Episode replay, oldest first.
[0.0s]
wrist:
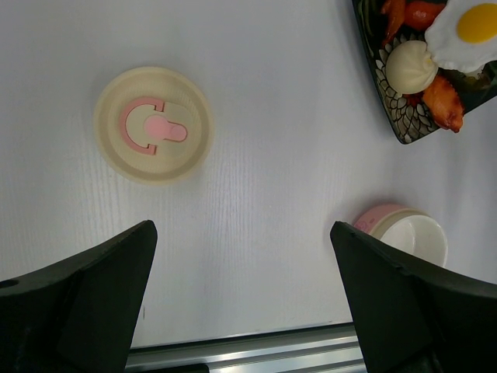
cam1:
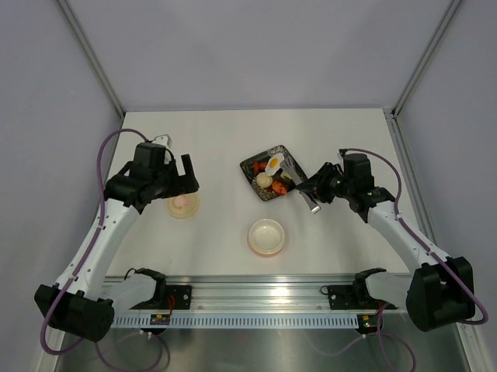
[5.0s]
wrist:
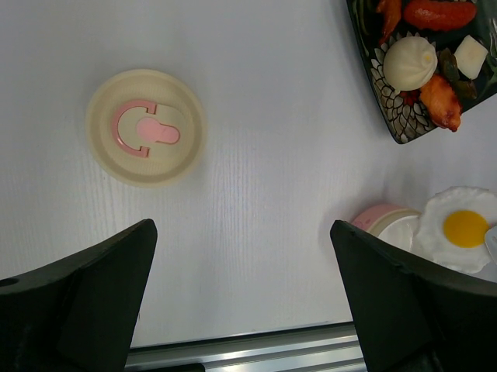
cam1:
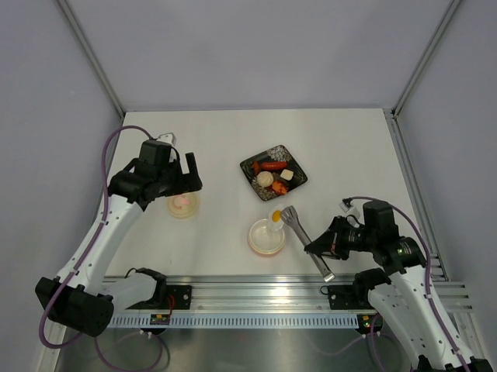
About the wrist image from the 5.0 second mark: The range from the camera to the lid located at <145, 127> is 29.5 cm.
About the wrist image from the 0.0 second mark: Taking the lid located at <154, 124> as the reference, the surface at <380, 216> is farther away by 6.9 cm.
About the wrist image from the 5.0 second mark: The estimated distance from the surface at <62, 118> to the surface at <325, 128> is 28.1 cm.
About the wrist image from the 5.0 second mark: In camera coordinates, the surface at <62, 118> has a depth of 29.1 cm.
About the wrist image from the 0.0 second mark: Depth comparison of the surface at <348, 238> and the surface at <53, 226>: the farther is the surface at <53, 226>.
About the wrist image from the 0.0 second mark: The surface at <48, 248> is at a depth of 30.5 cm.
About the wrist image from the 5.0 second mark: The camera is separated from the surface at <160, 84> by 29.4 cm.
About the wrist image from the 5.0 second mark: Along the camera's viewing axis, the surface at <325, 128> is 35.8 cm out.
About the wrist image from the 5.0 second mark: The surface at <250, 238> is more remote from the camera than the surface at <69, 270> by 27.7 cm.
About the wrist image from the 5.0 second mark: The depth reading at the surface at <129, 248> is 11.4 cm.
